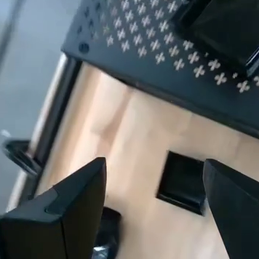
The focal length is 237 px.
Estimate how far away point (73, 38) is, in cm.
21.2
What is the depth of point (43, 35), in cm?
150.0
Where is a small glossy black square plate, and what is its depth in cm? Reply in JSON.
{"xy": [182, 184], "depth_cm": 29.5}
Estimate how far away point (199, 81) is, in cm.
16.9
